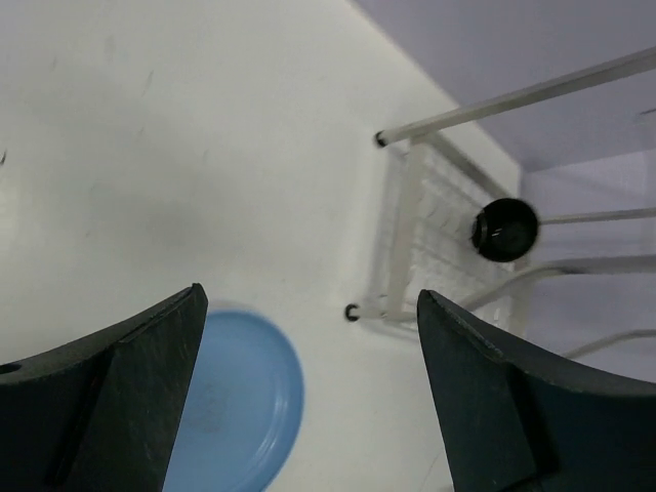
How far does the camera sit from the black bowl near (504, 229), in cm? 68.4 cm.
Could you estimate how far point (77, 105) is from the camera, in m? 0.337 m.
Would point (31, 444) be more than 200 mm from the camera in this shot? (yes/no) No.
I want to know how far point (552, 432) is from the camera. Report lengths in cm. 6.0 cm.
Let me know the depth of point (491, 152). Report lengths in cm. 84.1 cm.
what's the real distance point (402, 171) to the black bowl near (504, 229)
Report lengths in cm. 21.2 cm.
